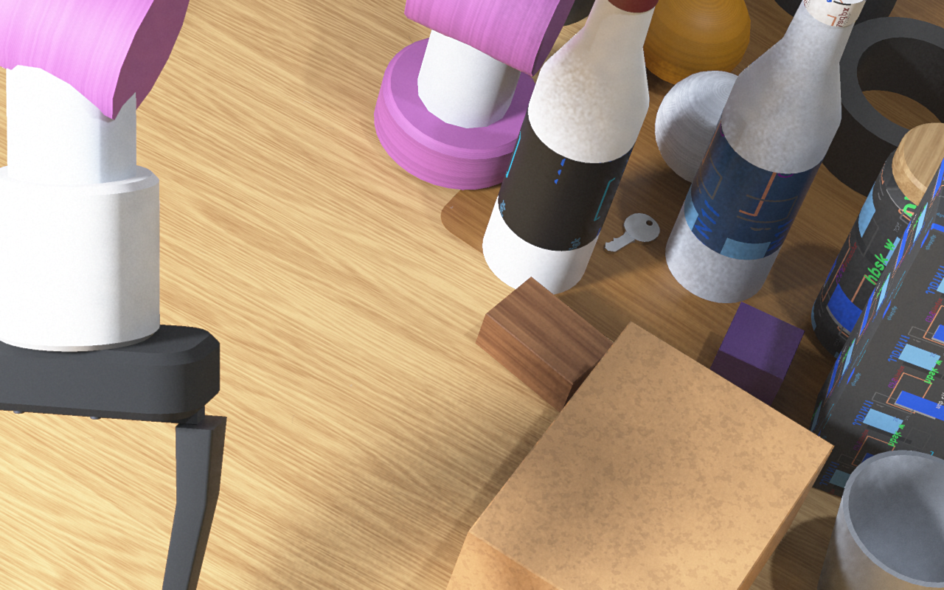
**Question:** how far away is the block at (757, 352) from the camera in this shot
[feet]
**Answer:** 4.8 ft

**Question:** Report the depth value at the key at (635, 233). [feet]
**Answer:** 5.1 ft

**Question:** Find the depth of the bottle at (762, 157). [feet]
**Answer:** 4.7 ft

**Question:** Find the depth of pixel (611, 408). [feet]
**Answer:** 4.5 ft

**Question:** How far is pixel (667, 426) from me, looking through this camera? [feet]
**Answer:** 4.5 ft

**Question:** Along the viewing direction, how far away is pixel (563, 74)? [feet]
**Answer:** 4.6 ft

